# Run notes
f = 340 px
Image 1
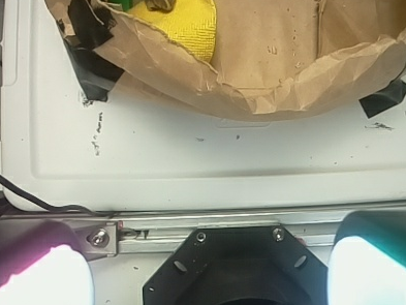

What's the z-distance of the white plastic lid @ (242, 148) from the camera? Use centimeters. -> 28.1
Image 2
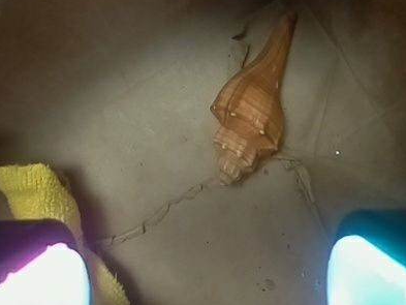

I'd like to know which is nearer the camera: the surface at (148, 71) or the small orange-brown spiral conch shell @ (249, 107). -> small orange-brown spiral conch shell @ (249, 107)
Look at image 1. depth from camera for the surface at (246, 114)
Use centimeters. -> 16.4
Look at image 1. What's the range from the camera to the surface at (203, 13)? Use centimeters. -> 23.8
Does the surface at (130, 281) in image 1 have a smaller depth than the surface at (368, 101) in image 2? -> no
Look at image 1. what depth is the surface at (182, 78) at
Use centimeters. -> 16.1
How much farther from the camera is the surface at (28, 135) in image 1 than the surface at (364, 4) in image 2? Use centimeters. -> 13.3
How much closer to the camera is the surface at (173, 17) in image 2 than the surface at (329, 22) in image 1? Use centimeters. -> 11.9
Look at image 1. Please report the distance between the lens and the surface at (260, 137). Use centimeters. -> 28.1
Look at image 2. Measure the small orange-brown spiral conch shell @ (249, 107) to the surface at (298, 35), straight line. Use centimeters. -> 5.2
